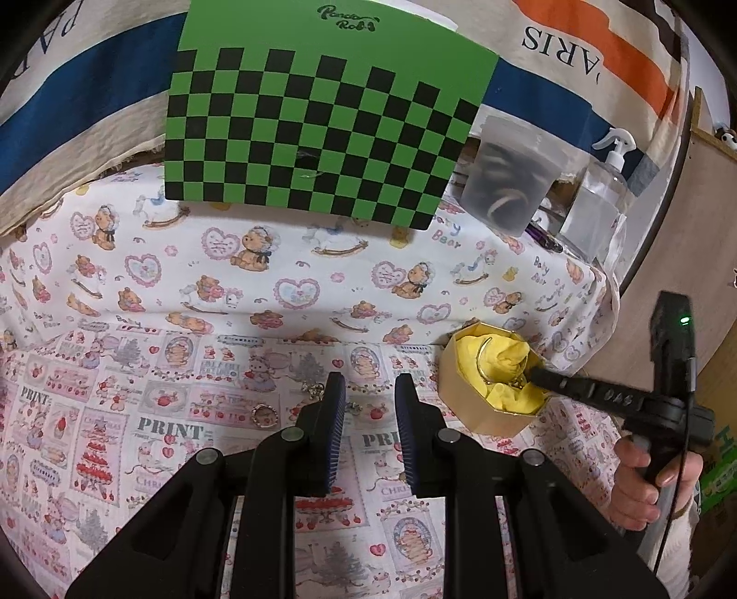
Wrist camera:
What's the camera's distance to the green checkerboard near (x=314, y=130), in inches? 4.9 in
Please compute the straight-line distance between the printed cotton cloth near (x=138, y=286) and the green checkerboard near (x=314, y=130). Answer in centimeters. 18.6 cm
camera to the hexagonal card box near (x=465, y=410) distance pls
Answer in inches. 9.2 in
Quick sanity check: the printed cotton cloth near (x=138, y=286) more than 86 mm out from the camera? yes
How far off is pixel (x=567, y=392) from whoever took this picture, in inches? 6.9 in
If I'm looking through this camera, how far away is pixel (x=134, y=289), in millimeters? 178 mm
